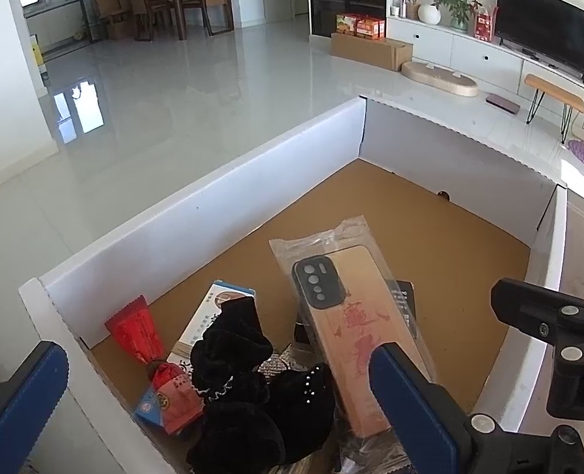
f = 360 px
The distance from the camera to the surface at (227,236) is 38 cm.
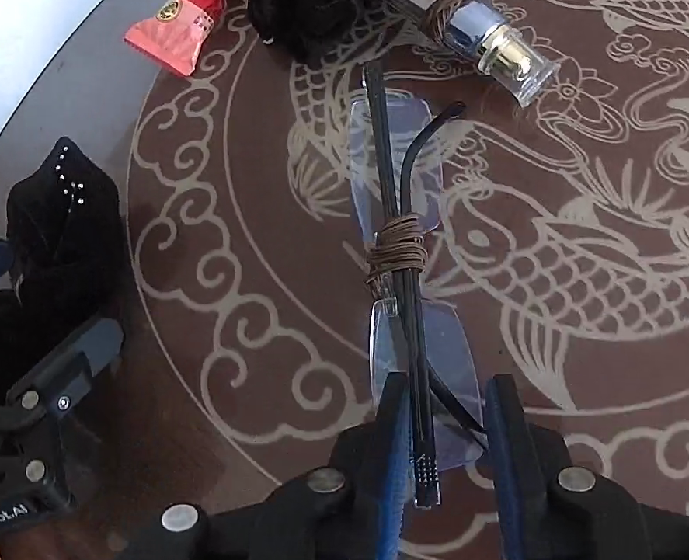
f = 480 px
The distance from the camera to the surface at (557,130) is 15 cm.
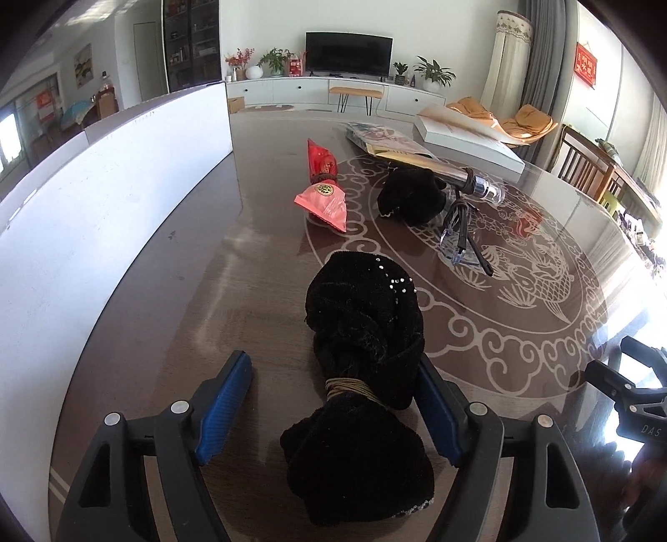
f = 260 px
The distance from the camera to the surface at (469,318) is 15 cm.
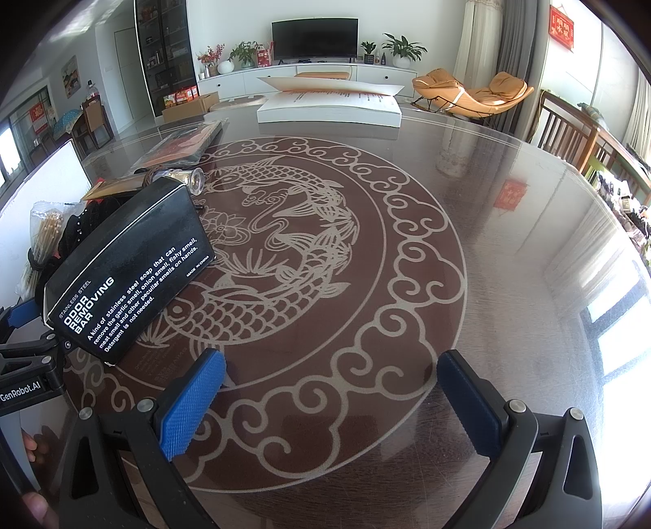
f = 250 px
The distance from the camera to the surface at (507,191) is 21 cm.
